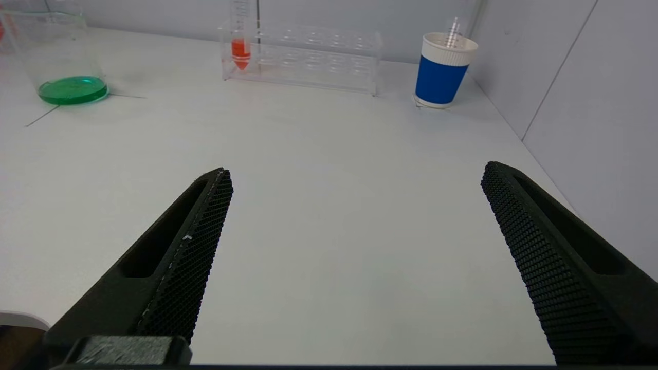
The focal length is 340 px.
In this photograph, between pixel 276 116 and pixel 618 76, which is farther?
pixel 276 116

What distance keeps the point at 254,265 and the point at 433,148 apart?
0.267 m

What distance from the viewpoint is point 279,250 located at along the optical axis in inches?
10.46

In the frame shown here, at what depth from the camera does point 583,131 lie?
348 mm

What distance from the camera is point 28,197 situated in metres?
0.283

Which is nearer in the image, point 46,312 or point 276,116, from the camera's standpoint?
point 46,312

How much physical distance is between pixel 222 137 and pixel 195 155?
0.043 meters

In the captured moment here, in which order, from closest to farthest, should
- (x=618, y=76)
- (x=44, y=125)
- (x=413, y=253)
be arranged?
1. (x=413, y=253)
2. (x=618, y=76)
3. (x=44, y=125)

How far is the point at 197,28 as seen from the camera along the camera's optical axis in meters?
0.645

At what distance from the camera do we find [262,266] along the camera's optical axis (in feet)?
0.829

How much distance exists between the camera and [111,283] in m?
0.075

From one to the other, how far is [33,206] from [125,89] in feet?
0.769

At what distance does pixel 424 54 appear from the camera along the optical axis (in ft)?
1.530

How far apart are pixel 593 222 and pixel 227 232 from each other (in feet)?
1.139

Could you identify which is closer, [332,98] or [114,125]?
[114,125]

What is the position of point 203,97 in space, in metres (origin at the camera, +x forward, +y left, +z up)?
(0.456, 0.175, 0.126)

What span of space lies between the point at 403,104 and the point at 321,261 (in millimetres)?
326

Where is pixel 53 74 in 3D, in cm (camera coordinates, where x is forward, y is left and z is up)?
(37.9, 31.7, 13.2)

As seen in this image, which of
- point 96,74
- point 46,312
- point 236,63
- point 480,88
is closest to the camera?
point 46,312

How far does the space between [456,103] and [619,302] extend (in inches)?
19.84

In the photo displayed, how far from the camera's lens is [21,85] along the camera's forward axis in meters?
0.435

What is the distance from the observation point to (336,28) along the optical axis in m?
0.641

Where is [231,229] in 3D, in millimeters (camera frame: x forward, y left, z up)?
(277, 83, -34)
